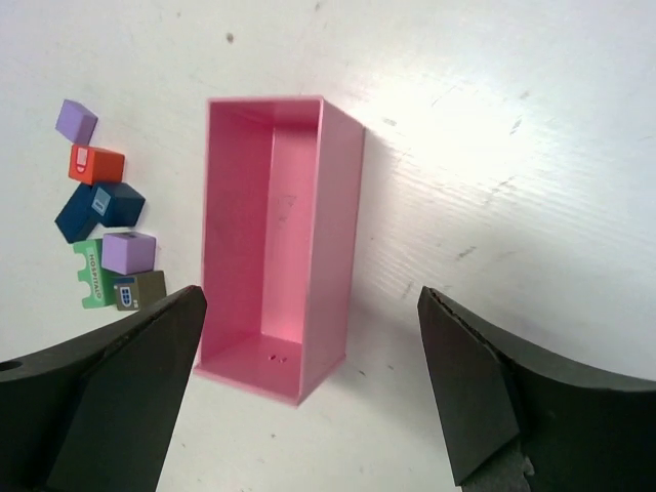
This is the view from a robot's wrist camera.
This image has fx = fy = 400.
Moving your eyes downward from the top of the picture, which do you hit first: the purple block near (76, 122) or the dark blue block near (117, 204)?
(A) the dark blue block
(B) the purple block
B
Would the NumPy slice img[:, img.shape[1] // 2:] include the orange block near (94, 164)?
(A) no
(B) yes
A
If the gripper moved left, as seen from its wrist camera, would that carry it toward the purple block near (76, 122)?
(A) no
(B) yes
B
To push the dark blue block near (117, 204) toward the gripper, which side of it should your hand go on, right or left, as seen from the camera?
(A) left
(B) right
A
